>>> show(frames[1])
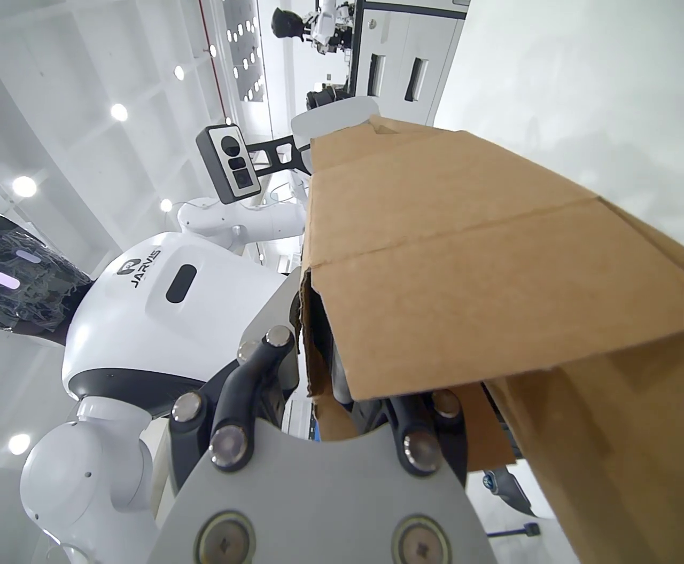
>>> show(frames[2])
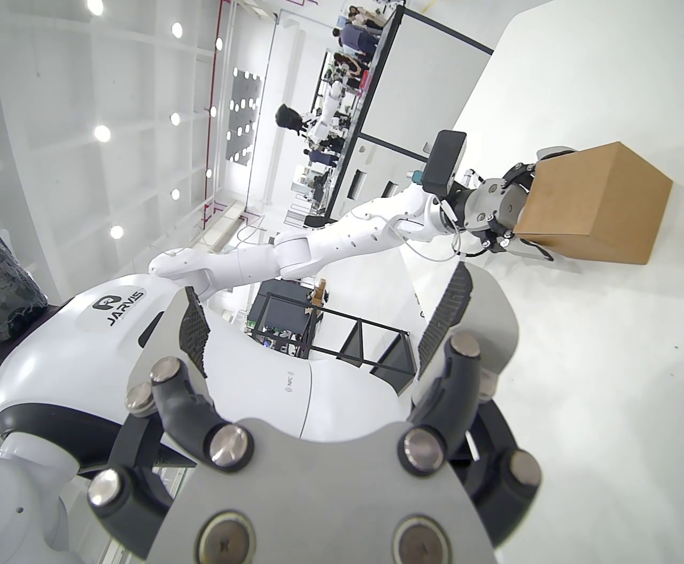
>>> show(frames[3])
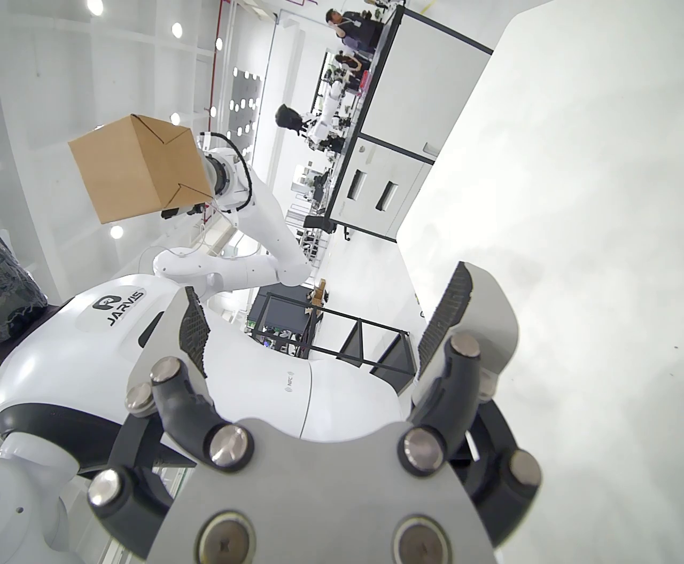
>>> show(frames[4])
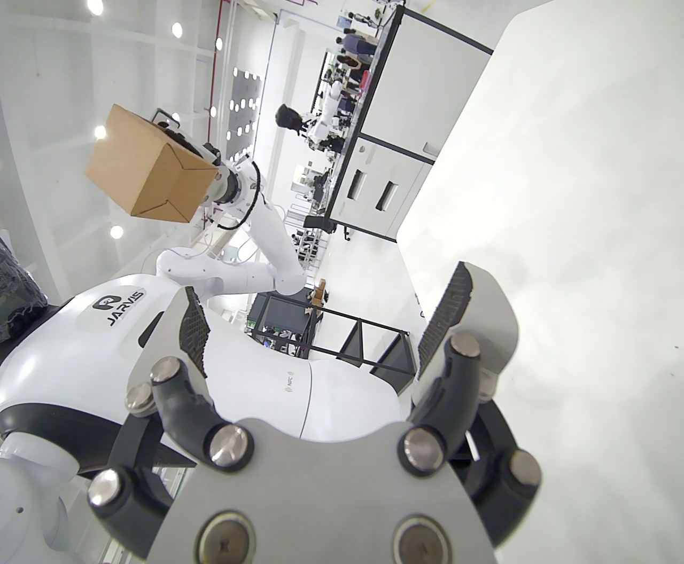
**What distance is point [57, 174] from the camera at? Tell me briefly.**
Somewhere near 10.1 ft.

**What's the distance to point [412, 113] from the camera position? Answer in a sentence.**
Its depth is about 2.8 ft.

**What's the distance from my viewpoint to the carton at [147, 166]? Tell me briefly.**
Estimated at 0.7 ft.

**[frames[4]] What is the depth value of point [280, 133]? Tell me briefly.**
18.7 ft from the camera.

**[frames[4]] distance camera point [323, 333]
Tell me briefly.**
Around 14.6 ft.

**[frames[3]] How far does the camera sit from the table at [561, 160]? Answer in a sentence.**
The camera is 1.1 ft from the table at [561, 160].

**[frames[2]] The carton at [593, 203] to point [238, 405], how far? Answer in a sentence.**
That's roughly 1.6 ft.

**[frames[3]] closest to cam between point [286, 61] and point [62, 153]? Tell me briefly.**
Closer: point [62, 153]

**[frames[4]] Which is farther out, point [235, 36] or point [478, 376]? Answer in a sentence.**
Point [235, 36] is further.

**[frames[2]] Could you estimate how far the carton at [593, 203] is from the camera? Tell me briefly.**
Roughly 0.6 ft.

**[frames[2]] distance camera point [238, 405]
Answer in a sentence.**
I'd estimate 1.3 ft.

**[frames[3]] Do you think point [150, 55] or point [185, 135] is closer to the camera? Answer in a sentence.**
Point [185, 135] is closer.

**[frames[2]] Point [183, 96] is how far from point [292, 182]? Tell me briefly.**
~8.9 ft

